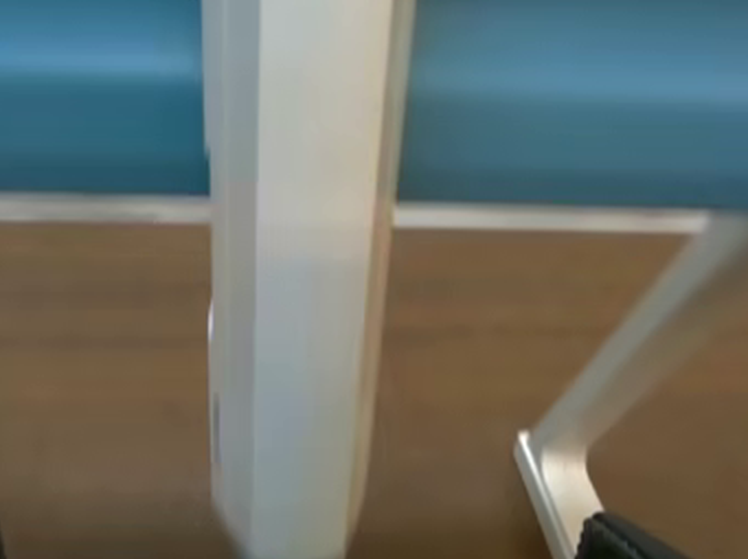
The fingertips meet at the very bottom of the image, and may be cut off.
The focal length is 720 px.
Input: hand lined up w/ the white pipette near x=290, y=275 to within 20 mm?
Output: no
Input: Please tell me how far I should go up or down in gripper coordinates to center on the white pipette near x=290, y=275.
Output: The gripper should go 1.3 in up.
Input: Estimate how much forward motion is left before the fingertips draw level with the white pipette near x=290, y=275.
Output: Looks like 0.7 in.
